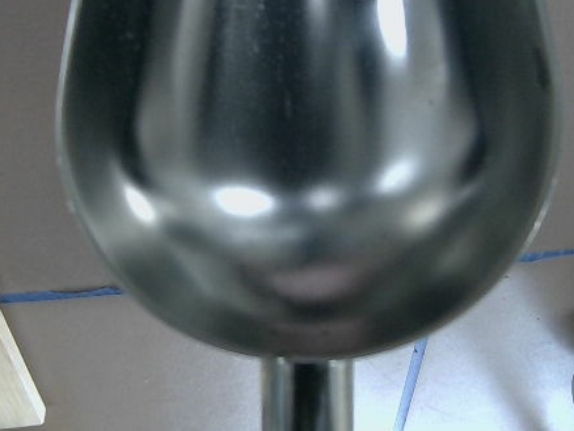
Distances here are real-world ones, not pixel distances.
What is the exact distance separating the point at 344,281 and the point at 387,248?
0.036 ft

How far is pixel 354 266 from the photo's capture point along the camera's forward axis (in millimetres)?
122

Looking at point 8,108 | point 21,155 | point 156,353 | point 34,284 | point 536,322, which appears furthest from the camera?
point 536,322

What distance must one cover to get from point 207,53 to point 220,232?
3.6 centimetres

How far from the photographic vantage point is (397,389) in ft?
1.94

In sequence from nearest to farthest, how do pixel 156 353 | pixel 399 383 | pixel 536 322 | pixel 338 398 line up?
pixel 338 398 < pixel 156 353 < pixel 536 322 < pixel 399 383

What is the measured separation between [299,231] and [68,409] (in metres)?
0.50

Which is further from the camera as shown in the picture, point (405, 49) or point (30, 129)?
point (30, 129)

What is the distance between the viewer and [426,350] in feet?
1.82

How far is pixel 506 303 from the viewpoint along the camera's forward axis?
52.3 centimetres

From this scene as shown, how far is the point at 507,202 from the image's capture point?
0.12 meters

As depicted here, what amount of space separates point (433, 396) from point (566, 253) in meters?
0.20

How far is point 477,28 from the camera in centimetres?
12.1

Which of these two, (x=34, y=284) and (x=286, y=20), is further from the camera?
(x=34, y=284)

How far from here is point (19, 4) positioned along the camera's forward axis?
29.9 centimetres

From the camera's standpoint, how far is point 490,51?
12.0 centimetres

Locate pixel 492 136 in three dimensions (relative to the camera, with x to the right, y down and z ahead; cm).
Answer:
(4.0, -1.6, 12.2)

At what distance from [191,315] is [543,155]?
0.08 metres

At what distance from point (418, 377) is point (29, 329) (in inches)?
13.83

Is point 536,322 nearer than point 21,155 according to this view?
No

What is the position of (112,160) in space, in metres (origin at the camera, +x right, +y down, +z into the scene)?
(-0.037, -0.012, 0.127)

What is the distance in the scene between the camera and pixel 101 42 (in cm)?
12.8

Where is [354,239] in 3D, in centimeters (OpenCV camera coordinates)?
(1.3, 0.5, 12.3)
